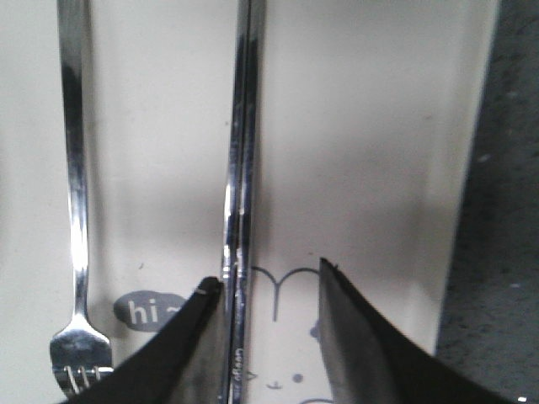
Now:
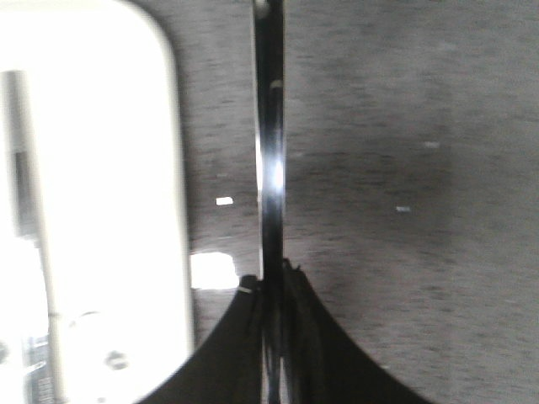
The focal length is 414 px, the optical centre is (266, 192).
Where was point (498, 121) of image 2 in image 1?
out of view
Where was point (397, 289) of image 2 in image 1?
out of view
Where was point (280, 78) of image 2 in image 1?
moved
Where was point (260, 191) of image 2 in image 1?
moved
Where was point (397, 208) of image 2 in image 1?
out of view
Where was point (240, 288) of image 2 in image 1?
on the gripper
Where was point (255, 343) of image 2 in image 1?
on the gripper
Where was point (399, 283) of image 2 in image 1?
out of view
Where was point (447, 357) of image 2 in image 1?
out of view
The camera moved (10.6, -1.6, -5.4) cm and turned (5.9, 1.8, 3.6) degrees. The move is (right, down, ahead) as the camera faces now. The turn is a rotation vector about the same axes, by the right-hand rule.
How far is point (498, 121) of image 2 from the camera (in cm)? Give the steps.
Same point in image 1: out of view, so can't triangulate
Depth by eye ≈ 21.9 cm
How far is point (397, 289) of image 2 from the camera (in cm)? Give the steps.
Same point in image 1: out of view, so can't triangulate
Depth by eye ≈ 22.3 cm
